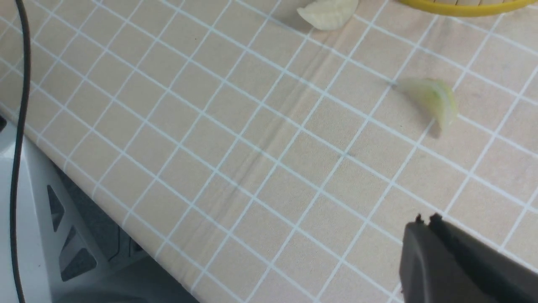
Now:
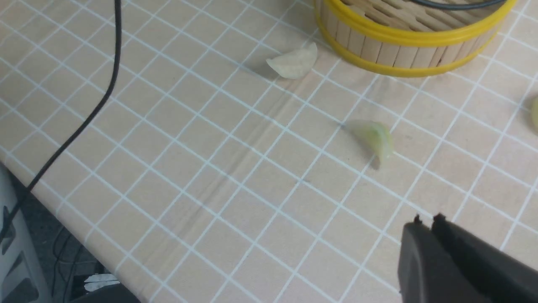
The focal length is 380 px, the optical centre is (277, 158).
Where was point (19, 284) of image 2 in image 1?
[77, 254]
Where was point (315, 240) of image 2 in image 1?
[364, 223]
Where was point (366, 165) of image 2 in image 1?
[423, 132]
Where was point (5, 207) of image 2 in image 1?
[48, 186]
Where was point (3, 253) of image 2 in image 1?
[55, 230]
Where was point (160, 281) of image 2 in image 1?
[201, 268]
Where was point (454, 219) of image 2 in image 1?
[532, 195]
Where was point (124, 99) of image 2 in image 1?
[145, 68]
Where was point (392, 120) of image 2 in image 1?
[456, 74]
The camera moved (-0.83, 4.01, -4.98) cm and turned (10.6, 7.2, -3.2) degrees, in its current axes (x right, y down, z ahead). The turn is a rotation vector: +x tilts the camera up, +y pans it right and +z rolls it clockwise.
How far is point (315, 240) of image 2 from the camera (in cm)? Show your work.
In image 1: (364, 223)
Lens distortion: small
Corrected for the turn = (364, 223) rotated by (-10.6, -7.2, 3.2) degrees = (312, 300)
Disparity in y = 300 - 240 = 60 px
Pixels from centre = 300 - 158 = 142 px
Depth = (focal length · move down - pixels from centre · move ahead) / disparity = (380 · 4.01 - 142 · (-4.98)) / 60 = (1523.8 - (-707.16)) / 60 = 2230.96 / 60 = 37.2 cm
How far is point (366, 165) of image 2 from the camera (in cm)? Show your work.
In image 1: (423, 132)
Lens distortion: small
Corrected for the turn = (423, 132) rotated by (-10.6, -7.2, 3.2) degrees = (370, 209)
Disparity in y = 209 - 165 = 44 px
Pixels from centre = 209 - 158 = 51 px
Depth = (focal length · move down - pixels from centre · move ahead) / disparity = (380 · 4.01 - 51 · (-4.98)) / 44 = (1523.8 - (-253.98)) / 44 = 1777.78 / 44 = 40.4 cm
